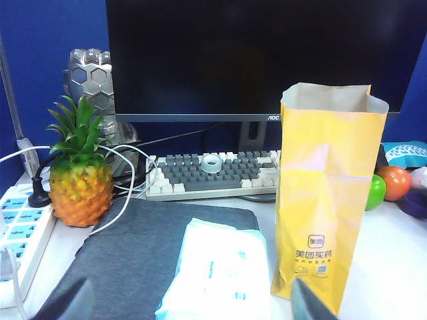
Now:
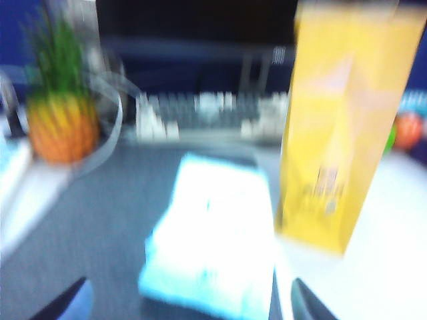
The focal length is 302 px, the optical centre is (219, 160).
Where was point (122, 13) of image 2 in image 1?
[135, 94]
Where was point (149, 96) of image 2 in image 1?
[158, 159]
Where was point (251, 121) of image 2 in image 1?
[251, 177]
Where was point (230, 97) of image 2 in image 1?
[231, 157]
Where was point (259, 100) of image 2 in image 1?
[258, 157]
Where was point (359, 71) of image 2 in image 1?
[334, 157]
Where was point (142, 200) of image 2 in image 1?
[152, 262]
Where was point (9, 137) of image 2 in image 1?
[33, 204]
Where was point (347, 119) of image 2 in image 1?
[328, 195]
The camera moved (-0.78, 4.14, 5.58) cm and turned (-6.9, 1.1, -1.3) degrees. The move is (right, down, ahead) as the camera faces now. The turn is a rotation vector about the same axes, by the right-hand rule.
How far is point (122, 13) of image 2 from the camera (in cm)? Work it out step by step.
Same point in image 1: (135, 94)
Lens distortion: small
With the camera's turn undone = (135, 94) rotated by (6.9, -1.1, 1.3) degrees = (128, 52)
Shift in y = 52 - 13 = 39 px
Pixels from centre = 52 - 160 = -108 px
Depth = (focal length × move down - pixels from centre × move ahead) / shift = (302 × 4.14 - (-108) × 5.58) / 39 = (1250.28 - (-602.64)) / 39 = 1852.92 / 39 = 47.5 cm
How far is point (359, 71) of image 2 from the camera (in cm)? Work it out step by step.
Same point in image 1: (334, 157)
Lens distortion: small
With the camera's turn undone = (334, 157) rotated by (6.9, -1.1, 1.3) degrees = (329, 123)
Shift in y = 123 - 71 = 52 px
Pixels from centre = 123 - 160 = -37 px
Depth = (focal length × move down - pixels from centre × move ahead) / shift = (302 × 4.14 - (-37) × 5.58) / 52 = (1250.28 - (-206.46)) / 52 = 1456.74 / 52 = 28.0 cm
